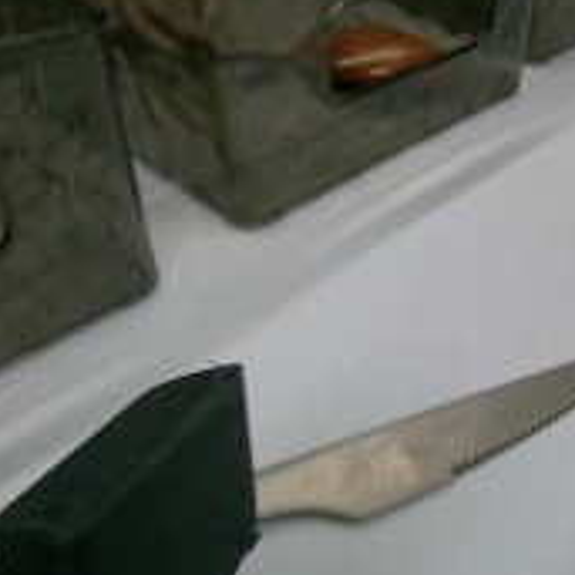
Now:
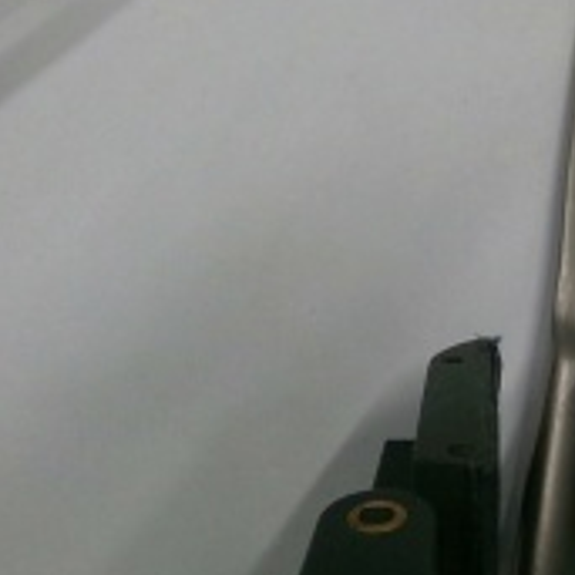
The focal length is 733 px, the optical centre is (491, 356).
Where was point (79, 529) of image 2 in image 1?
out of view
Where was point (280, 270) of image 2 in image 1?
out of view
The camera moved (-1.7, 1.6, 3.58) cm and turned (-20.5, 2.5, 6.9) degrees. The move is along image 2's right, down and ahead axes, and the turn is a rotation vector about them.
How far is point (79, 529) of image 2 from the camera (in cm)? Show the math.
Match in image 1: out of view, so can't triangulate
Depth by eye ≈ 10.6 cm
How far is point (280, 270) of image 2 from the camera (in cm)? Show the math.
Match in image 1: out of view, so can't triangulate
Depth by eye ≈ 12.5 cm
